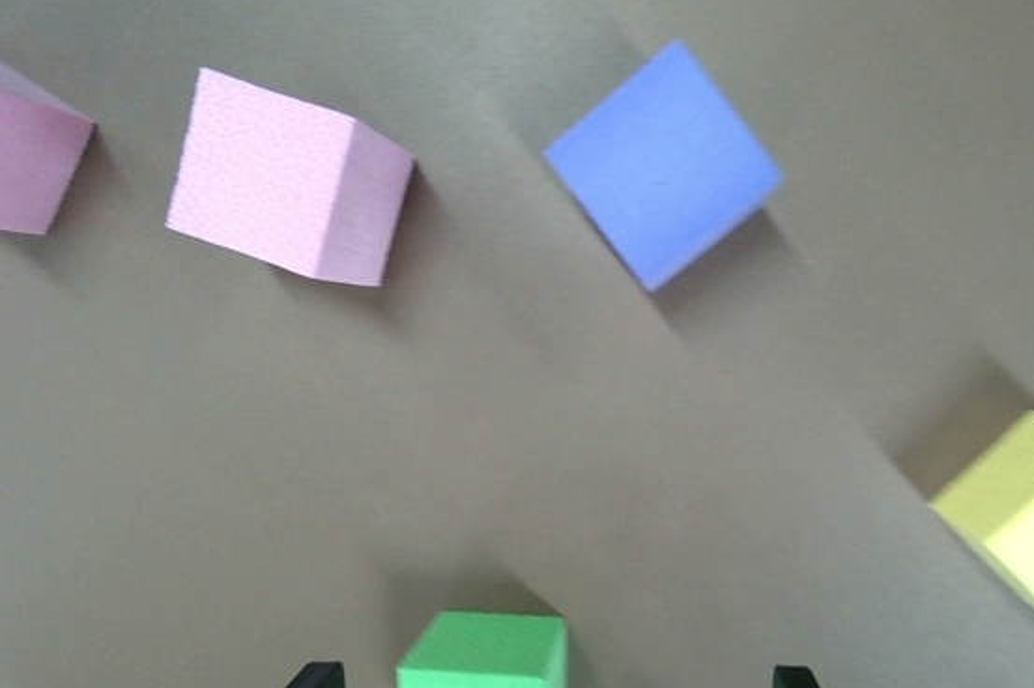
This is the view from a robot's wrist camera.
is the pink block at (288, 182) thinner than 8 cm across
yes
